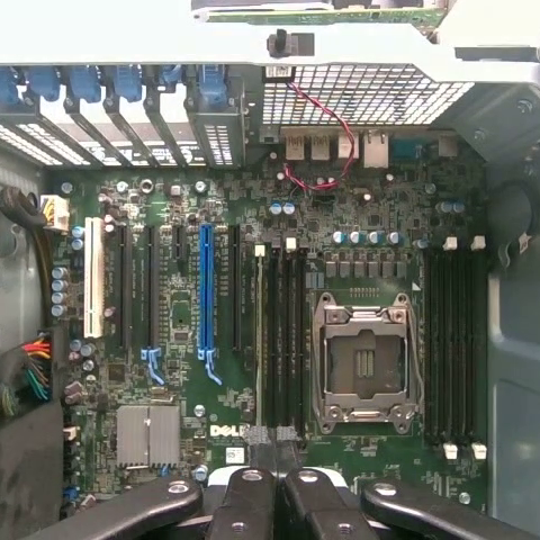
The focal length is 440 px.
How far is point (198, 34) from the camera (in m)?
0.181
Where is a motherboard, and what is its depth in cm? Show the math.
Location: (245, 308)
Endpoints: (69, 325), (485, 325)
Size in pixels = 485 - 69 = 416 px
Actual size ≈ 31.0 cm
Distance = focal length · actual size / size in pixels = 440 · 31.0 / 416 = 32.8 cm
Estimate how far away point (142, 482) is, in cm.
32.7
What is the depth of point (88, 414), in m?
0.329
